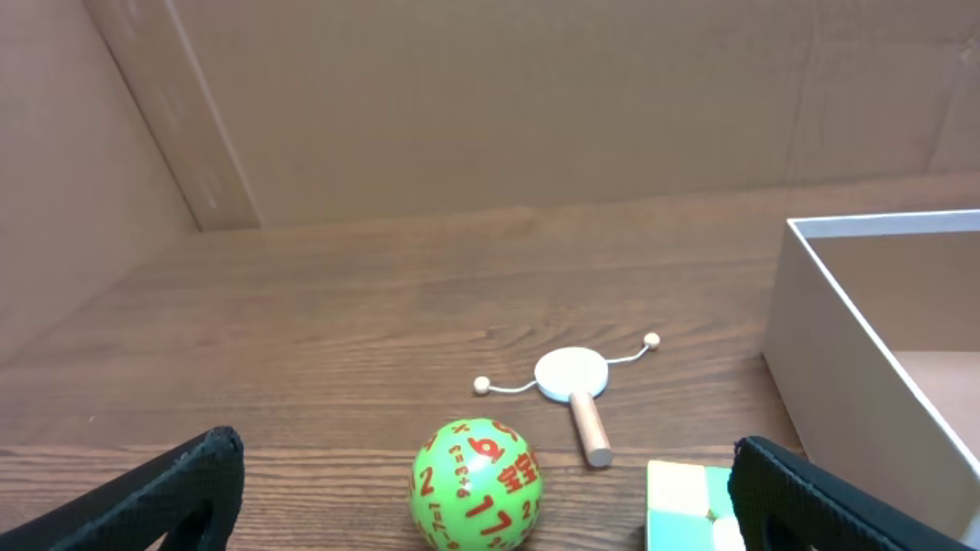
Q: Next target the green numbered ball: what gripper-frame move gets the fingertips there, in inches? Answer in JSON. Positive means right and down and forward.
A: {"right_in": -0.2, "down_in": 4.2, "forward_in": 3.3}
